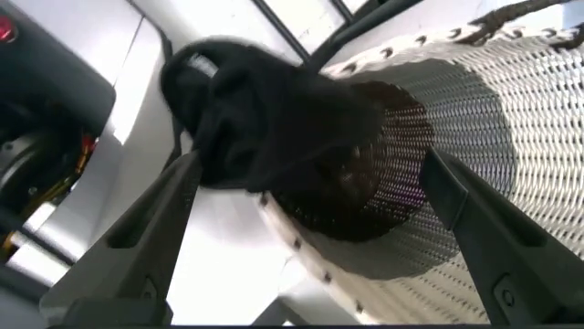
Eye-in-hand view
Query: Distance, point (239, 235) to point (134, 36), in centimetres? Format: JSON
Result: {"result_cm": 44.8}
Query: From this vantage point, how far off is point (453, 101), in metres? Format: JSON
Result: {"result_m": 0.517}
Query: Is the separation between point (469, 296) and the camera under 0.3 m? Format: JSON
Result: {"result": false}
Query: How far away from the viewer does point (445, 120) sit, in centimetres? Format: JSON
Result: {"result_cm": 55.9}
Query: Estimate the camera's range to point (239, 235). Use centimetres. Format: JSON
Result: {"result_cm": 66.8}
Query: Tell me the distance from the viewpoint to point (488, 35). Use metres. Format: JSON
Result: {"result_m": 0.270}
